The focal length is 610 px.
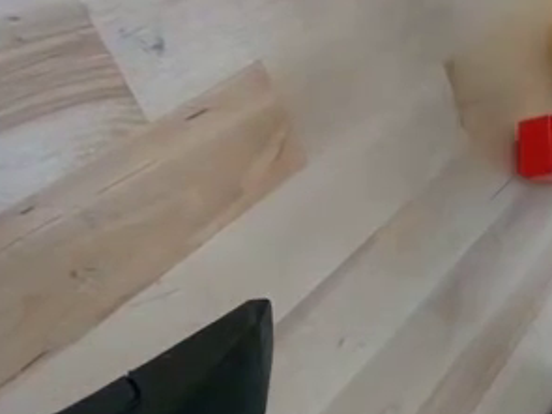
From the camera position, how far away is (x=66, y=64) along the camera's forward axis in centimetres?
18.7

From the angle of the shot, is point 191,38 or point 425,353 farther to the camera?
point 425,353

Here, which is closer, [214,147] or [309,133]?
[214,147]

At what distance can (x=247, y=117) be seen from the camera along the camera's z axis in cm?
22.2

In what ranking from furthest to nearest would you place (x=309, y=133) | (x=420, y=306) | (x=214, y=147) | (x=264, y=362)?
(x=420, y=306), (x=309, y=133), (x=214, y=147), (x=264, y=362)

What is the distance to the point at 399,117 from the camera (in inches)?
10.48

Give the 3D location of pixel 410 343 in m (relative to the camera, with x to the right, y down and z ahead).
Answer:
(0.063, 0.064, 0.278)

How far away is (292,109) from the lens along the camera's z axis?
0.23m

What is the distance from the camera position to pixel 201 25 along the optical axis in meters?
0.21

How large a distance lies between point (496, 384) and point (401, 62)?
18.4 cm

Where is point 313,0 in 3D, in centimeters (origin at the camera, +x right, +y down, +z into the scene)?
(1.5, -8.0, 23.6)

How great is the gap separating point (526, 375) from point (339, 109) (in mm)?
206

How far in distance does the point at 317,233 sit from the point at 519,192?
5.70 inches

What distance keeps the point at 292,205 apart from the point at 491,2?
0.16m

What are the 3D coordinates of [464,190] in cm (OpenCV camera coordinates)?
(9.5, -0.9, 29.5)

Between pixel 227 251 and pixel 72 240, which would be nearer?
pixel 72 240

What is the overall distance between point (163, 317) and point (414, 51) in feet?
0.52

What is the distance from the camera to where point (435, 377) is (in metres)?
0.29

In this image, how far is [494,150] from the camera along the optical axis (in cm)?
30.8

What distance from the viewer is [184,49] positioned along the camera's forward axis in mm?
207

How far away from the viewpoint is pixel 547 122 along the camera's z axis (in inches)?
11.94

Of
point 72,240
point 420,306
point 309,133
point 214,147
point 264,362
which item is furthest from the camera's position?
point 420,306

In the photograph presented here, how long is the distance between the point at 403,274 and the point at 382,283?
0.045ft
